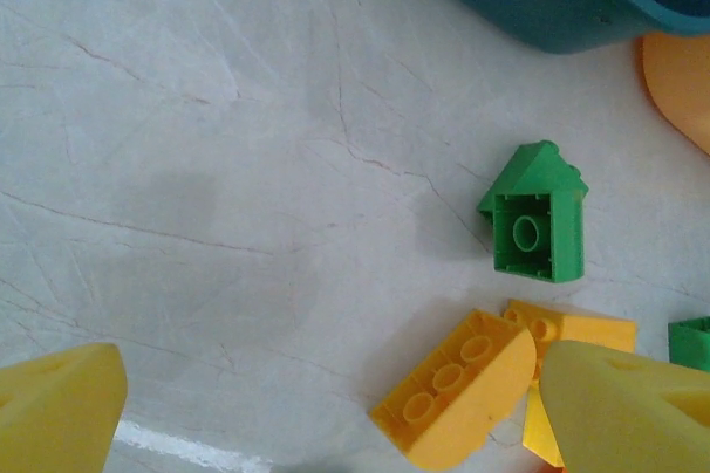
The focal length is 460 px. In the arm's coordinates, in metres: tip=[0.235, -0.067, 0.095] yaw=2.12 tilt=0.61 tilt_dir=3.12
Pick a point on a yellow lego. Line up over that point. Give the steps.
Yellow lego: pixel (441, 415)
Going straight down, the gripper lands at: (252, 301)
Gap right in the picture ≈ 0.057 m
Gap up in the picture ≈ -0.037 m
Picture right, in the arm's axes = (cos(yaw), sin(yaw)) = (cos(2.12), sin(2.12)) = (-0.522, 0.853)
Picture up, in the arm's axes = (-sin(yaw), cos(yaw)) = (-0.853, -0.522)
Move = gap right * picture right + gap up * picture up = 0.057 * (-0.522, 0.853) + (-0.037) * (-0.853, -0.522) = (0.002, 0.068) m
Goal = tip + move = (0.235, -0.067) + (0.002, 0.068) = (0.237, 0.001) m
Length of the move = sqrt(0.002^2 + 0.068^2) = 0.068 m
Lined up already (within 0.02 m)? 0.068 >= 0.02, so no
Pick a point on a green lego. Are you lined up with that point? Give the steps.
Green lego: pixel (537, 226)
Going straight down, the gripper lands at: (252, 301)
Gap right in the picture ≈ 0.092 m
Gap up in the picture ≈ 0.027 m
Picture right, in the arm's axes = (cos(yaw), sin(yaw)) = (cos(2.12), sin(2.12)) = (-0.522, 0.853)
Picture up, in the arm's axes = (-sin(yaw), cos(yaw)) = (-0.853, -0.522)
Move = gap right * picture right + gap up * picture up = 0.092 * (-0.522, 0.853) + 0.027 * (-0.853, -0.522) = (-0.071, 0.064) m
Goal = tip + move = (0.235, -0.067) + (-0.071, 0.064) = (0.164, -0.003) m
Length of the move = sqrt((-0.071)^2 + 0.064^2) = 0.096 m
Lined up (within 0.02 m)? 0.096 >= 0.02, so no
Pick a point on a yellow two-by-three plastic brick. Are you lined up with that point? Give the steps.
Yellow two-by-three plastic brick: pixel (552, 323)
Going straight down, the gripper lands at: (252, 301)
Gap right in the picture ≈ 0.109 m
Gap up in the picture ≈ -0.011 m
Picture right, in the arm's axes = (cos(yaw), sin(yaw)) = (cos(2.12), sin(2.12)) = (-0.522, 0.853)
Picture up, in the arm's axes = (-sin(yaw), cos(yaw)) = (-0.853, -0.522)
Move = gap right * picture right + gap up * picture up = 0.109 * (-0.522, 0.853) + (-0.011) * (-0.853, -0.522) = (-0.048, 0.099) m
Goal = tip + move = (0.235, -0.067) + (-0.048, 0.099) = (0.187, 0.032) m
Length of the move = sqrt((-0.048)^2 + 0.099^2) = 0.110 m
Lined up (within 0.02 m)? 0.110 >= 0.02, so no
